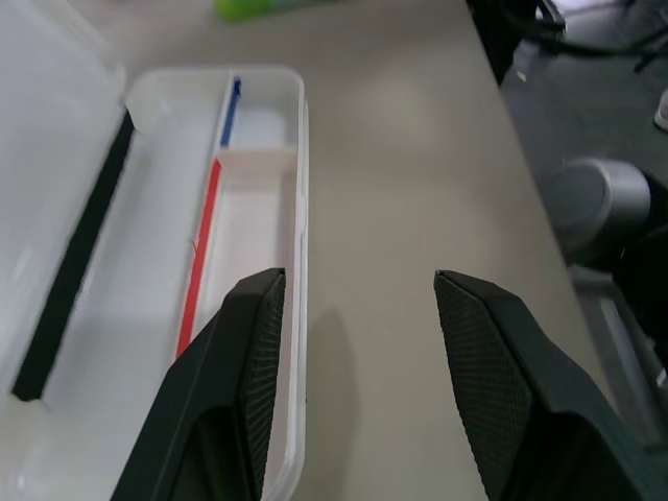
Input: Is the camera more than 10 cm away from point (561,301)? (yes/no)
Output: Yes.
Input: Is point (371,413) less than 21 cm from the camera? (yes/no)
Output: Yes.
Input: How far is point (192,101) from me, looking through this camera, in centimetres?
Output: ~21.7 cm.
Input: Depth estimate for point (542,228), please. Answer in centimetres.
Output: ~17.9 cm.
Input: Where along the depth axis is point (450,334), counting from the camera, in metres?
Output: ~0.098 m.
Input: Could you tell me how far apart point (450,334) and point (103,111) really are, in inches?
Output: ~7.3 in.
